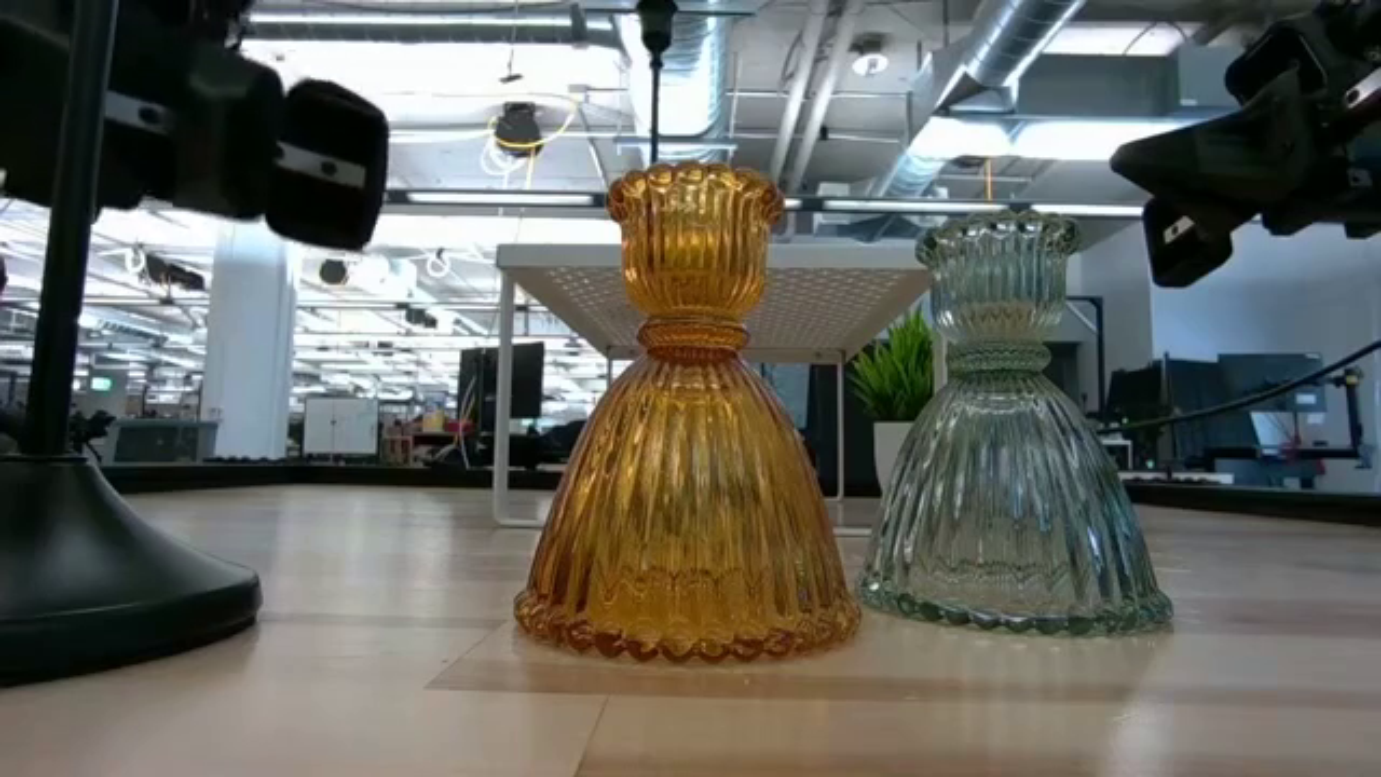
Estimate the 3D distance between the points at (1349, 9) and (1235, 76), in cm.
6.1
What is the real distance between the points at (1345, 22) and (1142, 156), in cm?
11.0
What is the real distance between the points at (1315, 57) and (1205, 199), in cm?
8.6
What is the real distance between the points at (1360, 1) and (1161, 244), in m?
0.145
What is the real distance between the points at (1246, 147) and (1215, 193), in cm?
2.6
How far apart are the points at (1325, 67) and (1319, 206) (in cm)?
7.0
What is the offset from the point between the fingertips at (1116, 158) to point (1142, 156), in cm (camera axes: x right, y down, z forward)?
0.9, 0.1, -0.7
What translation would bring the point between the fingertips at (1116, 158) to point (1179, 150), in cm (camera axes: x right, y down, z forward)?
2.5, -0.1, -1.2
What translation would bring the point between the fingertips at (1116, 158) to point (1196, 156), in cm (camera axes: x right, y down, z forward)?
3.1, 0.4, -1.5
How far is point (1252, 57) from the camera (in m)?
0.388
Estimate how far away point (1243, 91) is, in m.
0.399
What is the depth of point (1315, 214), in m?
0.357
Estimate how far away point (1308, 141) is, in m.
0.327
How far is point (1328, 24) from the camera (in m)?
0.353
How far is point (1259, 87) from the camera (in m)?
0.390
